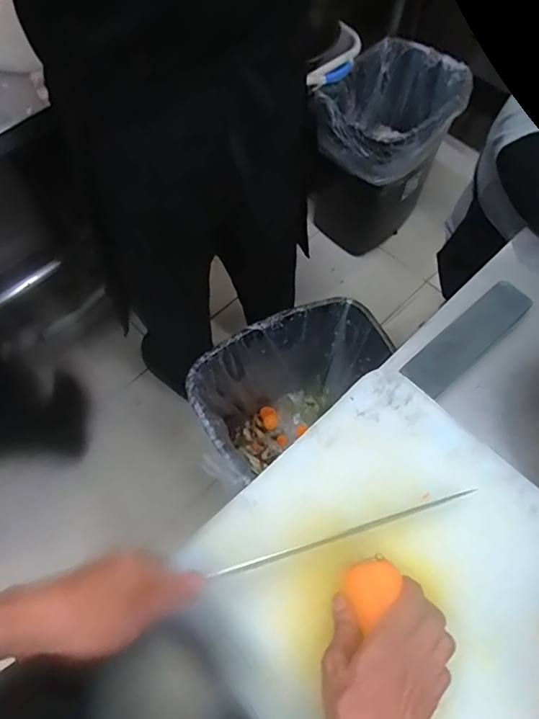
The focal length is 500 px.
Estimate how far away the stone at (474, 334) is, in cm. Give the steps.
Endpoints: (416, 385), (521, 291)
Actual size: about 17.1 cm
Apparent size = sqrt((521 - 416)^2 + (385 - 291)^2) = 141 px
Depth = focal length * actual size / apparent size = 500 * 17.1 / 141 = 60.6 cm
